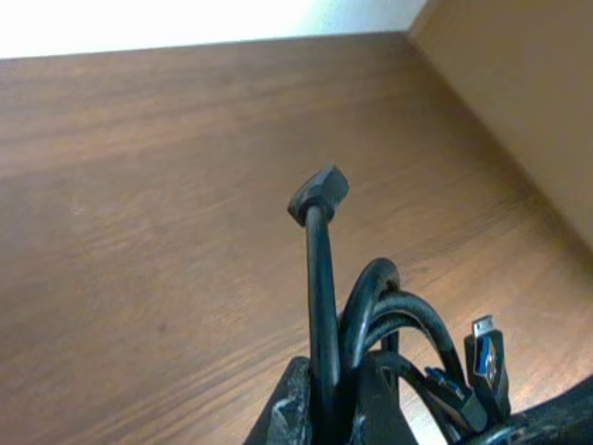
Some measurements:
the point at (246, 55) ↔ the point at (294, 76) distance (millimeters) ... 75
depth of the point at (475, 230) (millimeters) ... 659
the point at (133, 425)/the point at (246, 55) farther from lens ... point at (246, 55)
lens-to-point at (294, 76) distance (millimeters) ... 688
